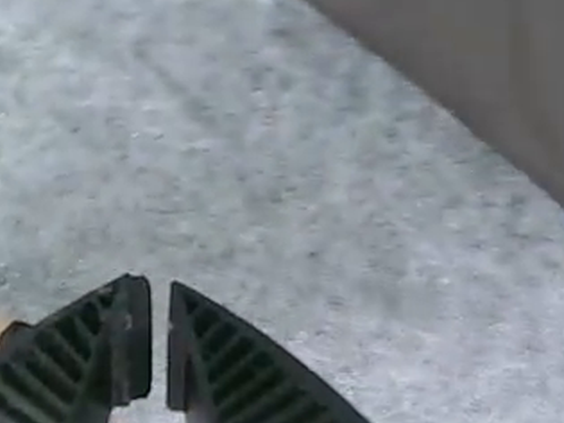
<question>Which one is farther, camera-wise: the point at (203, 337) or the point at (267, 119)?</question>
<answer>point at (267, 119)</answer>
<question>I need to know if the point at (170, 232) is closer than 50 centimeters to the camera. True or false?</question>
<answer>True</answer>
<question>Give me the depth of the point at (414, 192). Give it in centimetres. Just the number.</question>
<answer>21.7</answer>
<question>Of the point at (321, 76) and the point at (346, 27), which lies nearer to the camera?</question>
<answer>point at (346, 27)</answer>
